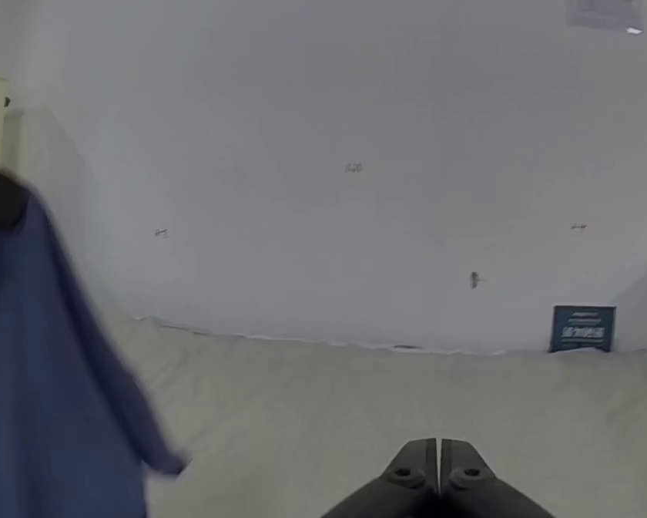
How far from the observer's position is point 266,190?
4.110 feet

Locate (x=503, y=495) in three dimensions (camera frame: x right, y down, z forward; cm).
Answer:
(3.2, 4.7, 7.2)

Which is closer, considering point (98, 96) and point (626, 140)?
point (626, 140)

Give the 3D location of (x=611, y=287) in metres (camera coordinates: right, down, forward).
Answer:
(0.756, 0.079, 0.982)

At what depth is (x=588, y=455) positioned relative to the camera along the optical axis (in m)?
0.52

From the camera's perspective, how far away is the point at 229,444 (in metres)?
0.65

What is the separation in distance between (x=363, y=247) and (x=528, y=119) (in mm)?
558

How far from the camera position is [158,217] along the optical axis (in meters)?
1.39

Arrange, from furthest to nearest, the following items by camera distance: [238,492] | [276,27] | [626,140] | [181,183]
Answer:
[181,183] → [276,27] → [626,140] → [238,492]

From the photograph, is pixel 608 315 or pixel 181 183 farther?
pixel 181 183

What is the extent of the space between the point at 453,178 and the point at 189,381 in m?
0.80

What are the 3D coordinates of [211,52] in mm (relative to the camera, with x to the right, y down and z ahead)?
(-379, -626, 1262)

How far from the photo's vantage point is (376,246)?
1172mm

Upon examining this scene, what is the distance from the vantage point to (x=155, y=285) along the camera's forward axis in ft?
4.67

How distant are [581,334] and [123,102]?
5.337ft

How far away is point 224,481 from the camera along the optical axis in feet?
1.82

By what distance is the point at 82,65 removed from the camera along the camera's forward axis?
1.45m

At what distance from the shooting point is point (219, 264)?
1.33 metres

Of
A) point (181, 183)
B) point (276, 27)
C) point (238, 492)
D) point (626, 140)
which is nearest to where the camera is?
point (238, 492)

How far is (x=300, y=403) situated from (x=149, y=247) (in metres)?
0.87

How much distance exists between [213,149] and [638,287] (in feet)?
4.23

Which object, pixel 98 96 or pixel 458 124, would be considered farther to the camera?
pixel 98 96

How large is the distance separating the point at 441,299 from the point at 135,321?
91.8 centimetres
